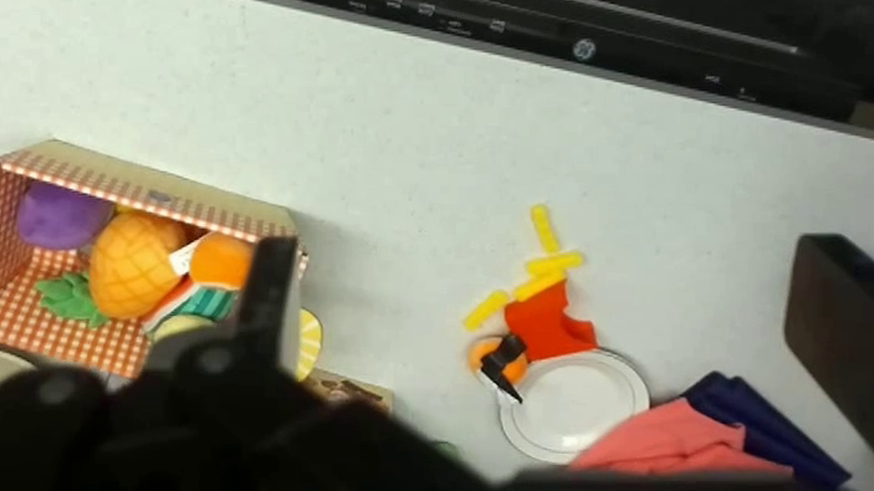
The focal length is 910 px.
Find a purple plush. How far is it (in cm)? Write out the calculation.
Location: (62, 216)
Opposite edges: (18, 208), (99, 230)
Apparent size = sqrt((99 - 18)^2 + (230 - 208)^2) = 84 px
True size ≈ 7.0 cm
Depth = focal length * true size / apparent size = 910 * 7.0 / 84 = 75.8 cm
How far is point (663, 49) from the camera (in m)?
0.851
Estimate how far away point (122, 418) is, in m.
0.112
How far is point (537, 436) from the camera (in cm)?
95.9
